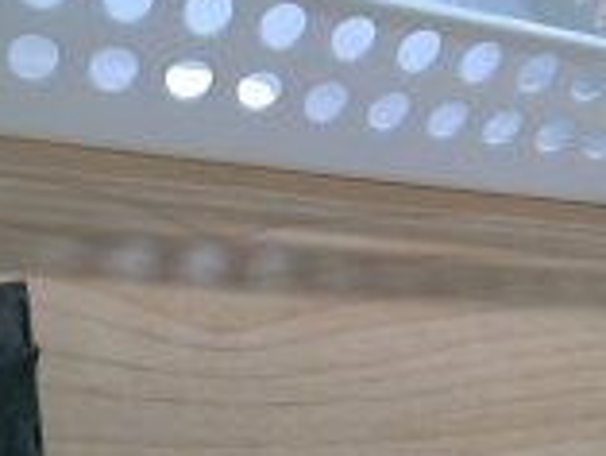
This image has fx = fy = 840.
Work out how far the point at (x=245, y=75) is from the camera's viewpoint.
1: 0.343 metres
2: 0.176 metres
2
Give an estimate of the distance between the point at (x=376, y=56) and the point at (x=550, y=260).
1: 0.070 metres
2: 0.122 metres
1
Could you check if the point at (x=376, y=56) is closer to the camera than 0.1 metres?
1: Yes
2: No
2
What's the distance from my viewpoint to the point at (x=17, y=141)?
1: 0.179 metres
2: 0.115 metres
1
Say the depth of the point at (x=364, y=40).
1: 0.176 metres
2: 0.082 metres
1
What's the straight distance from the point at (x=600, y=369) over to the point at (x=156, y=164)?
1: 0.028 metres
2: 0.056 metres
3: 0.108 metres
3
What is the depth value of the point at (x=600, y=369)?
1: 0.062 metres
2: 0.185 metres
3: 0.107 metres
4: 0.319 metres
2
